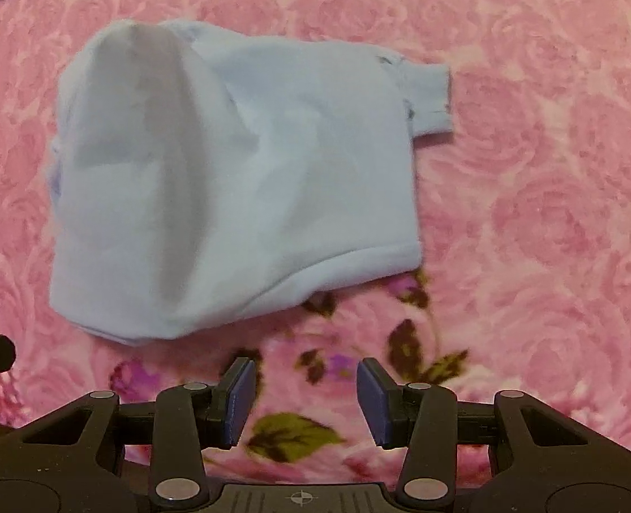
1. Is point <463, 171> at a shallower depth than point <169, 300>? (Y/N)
N.
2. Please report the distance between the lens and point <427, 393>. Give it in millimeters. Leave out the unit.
93
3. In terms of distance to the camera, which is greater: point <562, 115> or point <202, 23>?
point <202, 23>
